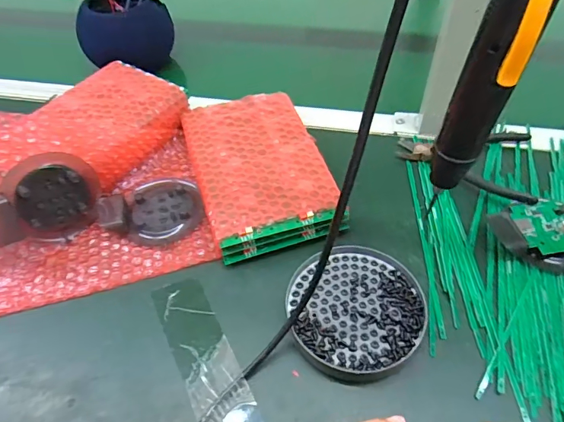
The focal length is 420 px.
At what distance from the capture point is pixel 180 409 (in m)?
0.323

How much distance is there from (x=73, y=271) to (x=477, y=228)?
0.398m

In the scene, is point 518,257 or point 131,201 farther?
point 131,201

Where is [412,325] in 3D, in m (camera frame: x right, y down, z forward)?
(0.107, 0.094, 0.347)

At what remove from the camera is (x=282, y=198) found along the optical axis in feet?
1.335

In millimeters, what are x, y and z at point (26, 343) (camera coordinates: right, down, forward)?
(-219, 113, 362)

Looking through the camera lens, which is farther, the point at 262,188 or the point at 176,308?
the point at 262,188

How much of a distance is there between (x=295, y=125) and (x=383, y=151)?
113 mm

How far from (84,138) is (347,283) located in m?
0.296

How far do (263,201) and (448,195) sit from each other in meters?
0.200

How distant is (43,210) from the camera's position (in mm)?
404

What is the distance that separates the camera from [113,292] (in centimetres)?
39.3

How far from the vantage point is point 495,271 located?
393mm

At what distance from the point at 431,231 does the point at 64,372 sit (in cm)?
35.4

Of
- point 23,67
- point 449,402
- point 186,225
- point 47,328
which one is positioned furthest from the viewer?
point 23,67

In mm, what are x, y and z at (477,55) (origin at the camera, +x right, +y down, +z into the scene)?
(119, -95, 258)

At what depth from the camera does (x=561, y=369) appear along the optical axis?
1.086ft

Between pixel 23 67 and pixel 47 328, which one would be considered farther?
pixel 23 67

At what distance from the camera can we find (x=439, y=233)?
1.382ft

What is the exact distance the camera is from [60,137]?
1.352 ft

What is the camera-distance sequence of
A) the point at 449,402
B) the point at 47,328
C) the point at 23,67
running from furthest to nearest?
the point at 23,67
the point at 47,328
the point at 449,402

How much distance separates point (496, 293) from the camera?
14.88 inches

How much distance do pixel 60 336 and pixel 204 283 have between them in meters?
0.129
